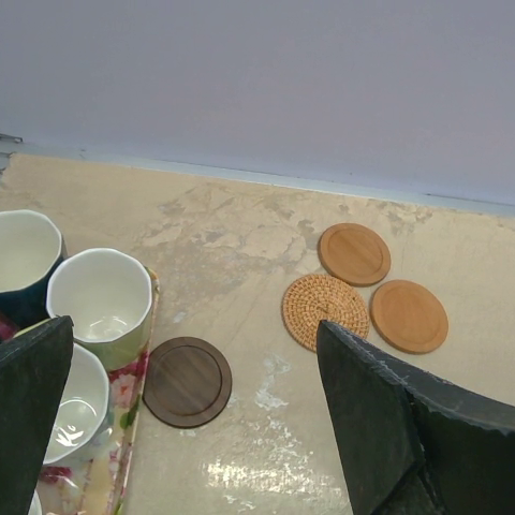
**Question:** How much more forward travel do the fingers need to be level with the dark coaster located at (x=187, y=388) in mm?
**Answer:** 98

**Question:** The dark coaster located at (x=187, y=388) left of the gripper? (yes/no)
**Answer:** Yes

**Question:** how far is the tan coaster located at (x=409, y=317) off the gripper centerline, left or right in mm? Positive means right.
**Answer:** 228

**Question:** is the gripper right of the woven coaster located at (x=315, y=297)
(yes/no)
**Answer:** No

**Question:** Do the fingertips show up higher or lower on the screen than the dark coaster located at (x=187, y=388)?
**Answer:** Higher

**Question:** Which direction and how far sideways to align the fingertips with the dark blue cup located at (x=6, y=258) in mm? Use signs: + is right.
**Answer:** -178

